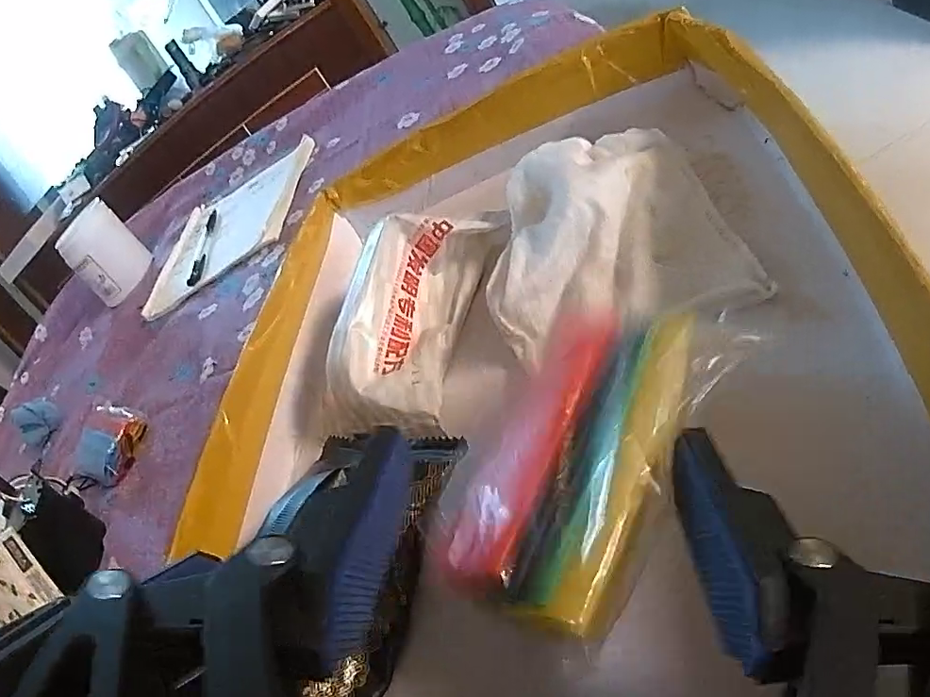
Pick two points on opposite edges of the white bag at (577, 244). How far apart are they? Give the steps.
True span ~ 8.3 cm
Endpoints: (494, 269), (712, 204)
Span in pixels = sqrt((712 - 494)**2 + (269 - 204)**2) = 227 px
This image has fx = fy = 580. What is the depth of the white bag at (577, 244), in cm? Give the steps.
Depth = focal length * true span / span in pixels = 580 * 8.3 / 227 = 21.2 cm
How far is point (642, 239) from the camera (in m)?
0.20
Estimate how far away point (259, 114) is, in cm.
113.9
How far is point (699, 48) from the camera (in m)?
0.25
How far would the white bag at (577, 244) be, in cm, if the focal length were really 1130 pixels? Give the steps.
Depth = focal length * true span / span in pixels = 1130 * 8.3 / 227 = 41.3 cm
